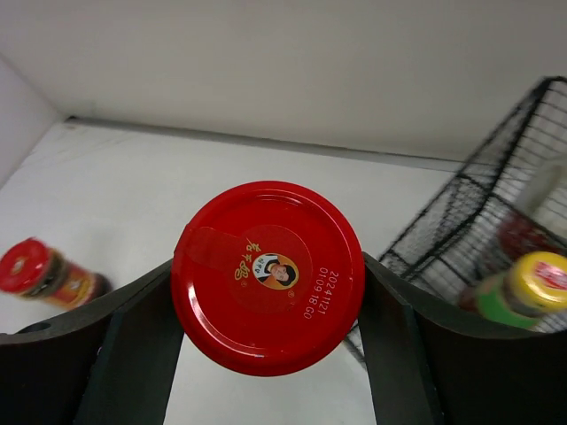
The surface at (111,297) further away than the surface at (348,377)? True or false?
false
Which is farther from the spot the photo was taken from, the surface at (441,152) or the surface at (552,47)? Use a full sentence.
Comparing the surface at (552,47) and the surface at (441,152), the more distant object is the surface at (441,152).
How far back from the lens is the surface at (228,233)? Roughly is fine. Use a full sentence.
The distance between the lens and the surface at (228,233) is 117 mm.
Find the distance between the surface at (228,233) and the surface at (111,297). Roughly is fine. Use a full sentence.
Measured in 3D, the distance from the surface at (228,233) to the surface at (111,297) is 39 mm.
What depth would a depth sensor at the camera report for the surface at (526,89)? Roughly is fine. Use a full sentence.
The surface at (526,89) is at a depth of 388 mm.
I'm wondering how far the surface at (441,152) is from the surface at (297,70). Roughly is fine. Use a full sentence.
Measured point to point, the surface at (297,70) and the surface at (441,152) are 239 mm apart.
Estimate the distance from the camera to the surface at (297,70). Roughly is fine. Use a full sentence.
In camera coordinates, the surface at (297,70) has a depth of 462 mm.
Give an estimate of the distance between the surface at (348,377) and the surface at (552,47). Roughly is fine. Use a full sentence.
distance from the surface at (348,377) to the surface at (552,47) is roughly 402 mm
